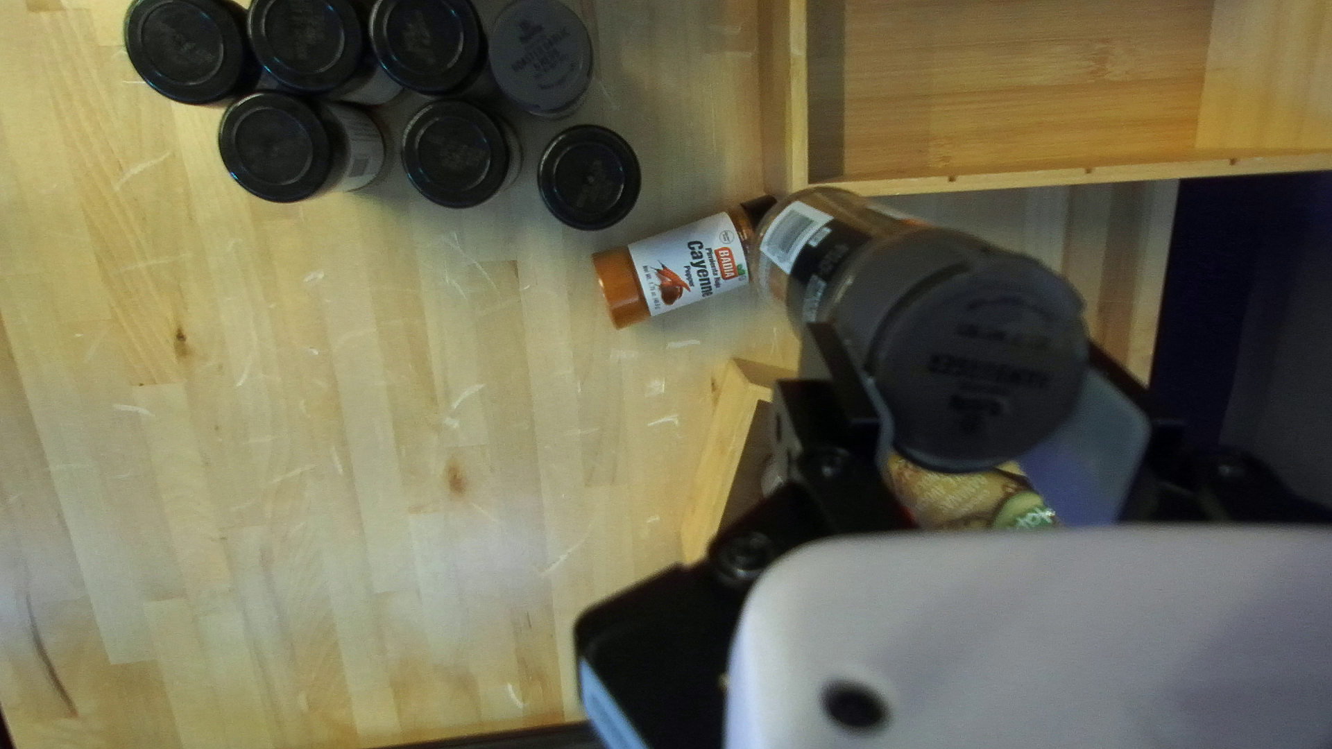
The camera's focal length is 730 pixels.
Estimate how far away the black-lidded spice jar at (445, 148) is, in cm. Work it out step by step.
Real span ≈ 4.7 cm
Edges: (406, 129), (511, 182)
Span in pixels = √((511 - 406)² + (182 - 129)²) = 118 px
Depth = focal length × real span / span in pixels = 730 × 4.7 / 118 = 29.1 cm
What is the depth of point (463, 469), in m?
0.456
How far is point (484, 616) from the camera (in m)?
0.487
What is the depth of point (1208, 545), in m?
0.088
